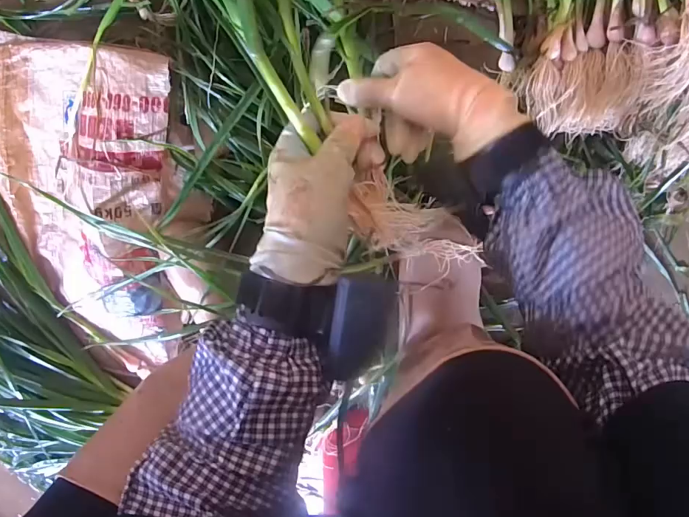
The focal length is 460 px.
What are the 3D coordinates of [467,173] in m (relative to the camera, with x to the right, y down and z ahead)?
(0.087, -0.060, 0.312)

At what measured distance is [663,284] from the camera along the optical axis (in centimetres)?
53.4

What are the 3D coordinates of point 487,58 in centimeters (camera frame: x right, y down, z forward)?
(14.2, -19.7, 40.5)

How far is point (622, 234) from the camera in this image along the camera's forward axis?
0.872 feet

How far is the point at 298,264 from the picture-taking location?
27.6 cm

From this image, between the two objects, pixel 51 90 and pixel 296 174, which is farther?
pixel 51 90

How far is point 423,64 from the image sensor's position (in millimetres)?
302

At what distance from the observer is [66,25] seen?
41.8 cm

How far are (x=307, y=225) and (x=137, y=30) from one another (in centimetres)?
32.4

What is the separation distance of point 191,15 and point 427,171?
290 millimetres

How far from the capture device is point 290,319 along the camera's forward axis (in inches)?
11.15

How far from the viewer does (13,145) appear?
458mm

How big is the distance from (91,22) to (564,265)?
545mm

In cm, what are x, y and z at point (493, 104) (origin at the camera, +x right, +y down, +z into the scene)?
(10.0, -10.2, 27.9)

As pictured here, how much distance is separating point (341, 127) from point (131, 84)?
0.762 feet

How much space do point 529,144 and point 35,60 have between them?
1.768ft

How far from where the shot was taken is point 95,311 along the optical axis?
1.659ft

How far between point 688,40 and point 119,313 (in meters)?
0.638

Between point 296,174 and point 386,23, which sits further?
point 386,23

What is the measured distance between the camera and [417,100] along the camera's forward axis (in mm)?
302

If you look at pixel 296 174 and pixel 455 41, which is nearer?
pixel 296 174
